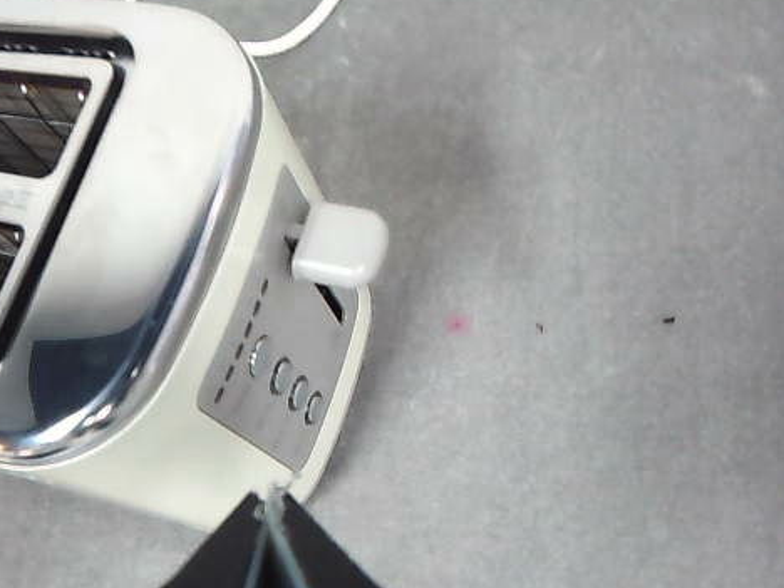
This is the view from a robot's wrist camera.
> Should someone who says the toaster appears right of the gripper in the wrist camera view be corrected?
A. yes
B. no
A
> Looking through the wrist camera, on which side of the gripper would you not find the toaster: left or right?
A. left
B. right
B
